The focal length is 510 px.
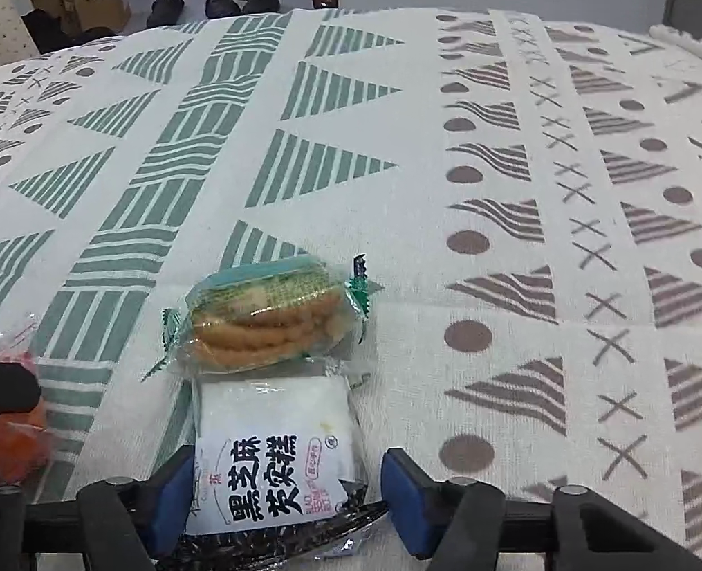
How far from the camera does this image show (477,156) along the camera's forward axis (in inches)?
10.07

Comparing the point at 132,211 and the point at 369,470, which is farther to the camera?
the point at 132,211

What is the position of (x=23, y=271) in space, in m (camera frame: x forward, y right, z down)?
(0.224, -0.165, -0.010)

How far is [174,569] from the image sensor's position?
106mm

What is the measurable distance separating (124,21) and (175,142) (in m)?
1.851

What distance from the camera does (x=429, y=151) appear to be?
0.853 feet

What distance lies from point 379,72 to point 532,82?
0.101m

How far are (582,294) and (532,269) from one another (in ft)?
0.078

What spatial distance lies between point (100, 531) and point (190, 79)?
0.351 meters

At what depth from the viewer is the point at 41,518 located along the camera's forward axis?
0.072 m

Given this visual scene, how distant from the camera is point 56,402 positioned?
17.1 centimetres

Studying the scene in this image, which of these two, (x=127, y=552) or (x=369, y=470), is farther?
(x=369, y=470)

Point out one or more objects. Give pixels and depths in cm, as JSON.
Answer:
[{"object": "green biscuit packet", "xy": [272, 317], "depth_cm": 16.3}, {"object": "tablecloth", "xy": [417, 154], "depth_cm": 25.9}, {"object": "orange packet", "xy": [12, 445], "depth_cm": 13.1}, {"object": "white black-sesame cake packet", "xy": [279, 459], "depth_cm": 12.0}]

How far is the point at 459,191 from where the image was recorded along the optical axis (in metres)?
0.239

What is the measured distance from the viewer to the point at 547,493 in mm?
146

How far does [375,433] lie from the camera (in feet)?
0.531

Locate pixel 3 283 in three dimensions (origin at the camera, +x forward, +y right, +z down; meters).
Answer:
(0.220, -0.175, -0.005)

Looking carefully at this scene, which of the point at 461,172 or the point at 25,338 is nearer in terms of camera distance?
the point at 25,338
